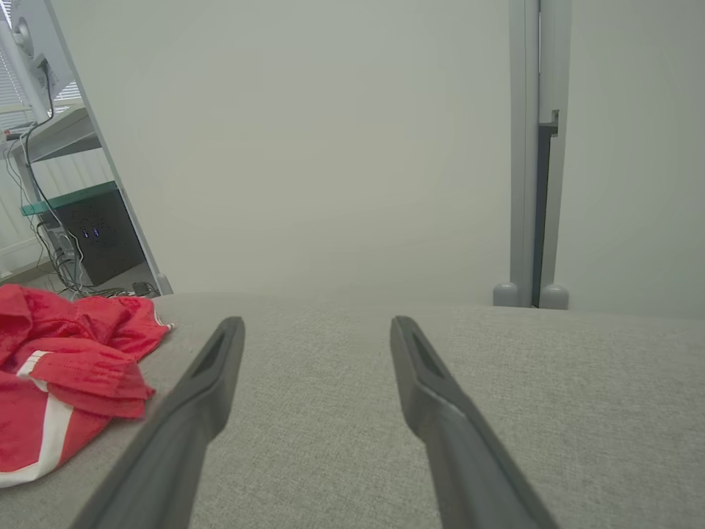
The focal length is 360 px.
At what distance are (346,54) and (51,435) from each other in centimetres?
63.1

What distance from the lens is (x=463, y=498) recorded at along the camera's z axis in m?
0.060

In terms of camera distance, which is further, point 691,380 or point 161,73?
point 161,73

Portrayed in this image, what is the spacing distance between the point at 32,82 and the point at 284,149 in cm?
132.0

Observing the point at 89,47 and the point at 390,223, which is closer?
the point at 390,223

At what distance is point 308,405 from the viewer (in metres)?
0.240

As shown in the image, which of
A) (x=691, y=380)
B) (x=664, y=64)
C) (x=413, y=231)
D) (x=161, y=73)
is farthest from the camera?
(x=161, y=73)

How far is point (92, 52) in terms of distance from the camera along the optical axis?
0.823 metres

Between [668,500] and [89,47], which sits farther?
[89,47]

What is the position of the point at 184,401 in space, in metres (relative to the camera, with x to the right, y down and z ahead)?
(-0.035, 0.029, 0.070)

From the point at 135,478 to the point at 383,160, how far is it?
0.645m

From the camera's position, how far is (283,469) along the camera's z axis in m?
0.194

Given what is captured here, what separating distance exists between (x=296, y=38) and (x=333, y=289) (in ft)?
1.572

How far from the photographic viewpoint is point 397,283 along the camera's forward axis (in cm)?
74.4

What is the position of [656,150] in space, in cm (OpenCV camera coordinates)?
(38.1, -14.3, 50.1)

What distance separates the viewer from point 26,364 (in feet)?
0.751

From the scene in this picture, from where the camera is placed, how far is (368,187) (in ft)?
2.252

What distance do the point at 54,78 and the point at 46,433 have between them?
1624 millimetres

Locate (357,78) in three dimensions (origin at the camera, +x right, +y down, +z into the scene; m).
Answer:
(0.006, -0.302, 0.617)

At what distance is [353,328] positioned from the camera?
34.1 cm

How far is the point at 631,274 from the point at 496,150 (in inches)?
10.49

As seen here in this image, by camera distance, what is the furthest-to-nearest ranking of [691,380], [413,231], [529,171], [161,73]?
[161,73], [413,231], [529,171], [691,380]

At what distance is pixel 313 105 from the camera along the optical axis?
0.664m
